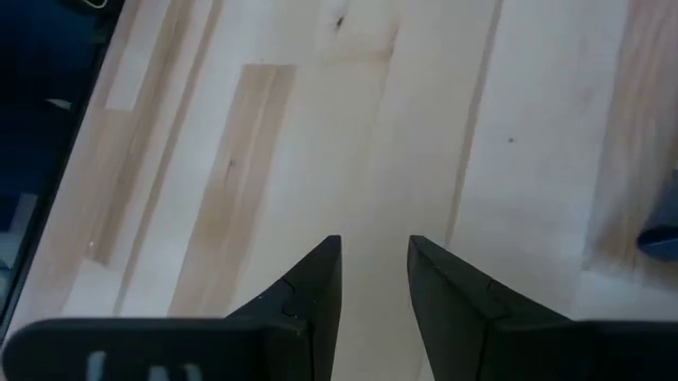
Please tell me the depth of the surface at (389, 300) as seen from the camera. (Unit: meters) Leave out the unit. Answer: 0.138
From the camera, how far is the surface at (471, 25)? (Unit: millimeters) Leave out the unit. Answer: 148
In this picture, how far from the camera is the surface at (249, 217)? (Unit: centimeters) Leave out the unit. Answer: 17.3
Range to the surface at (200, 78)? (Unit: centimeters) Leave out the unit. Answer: 20.9
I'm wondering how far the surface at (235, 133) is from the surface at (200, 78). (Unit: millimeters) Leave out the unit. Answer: 51
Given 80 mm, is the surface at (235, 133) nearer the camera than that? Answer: no
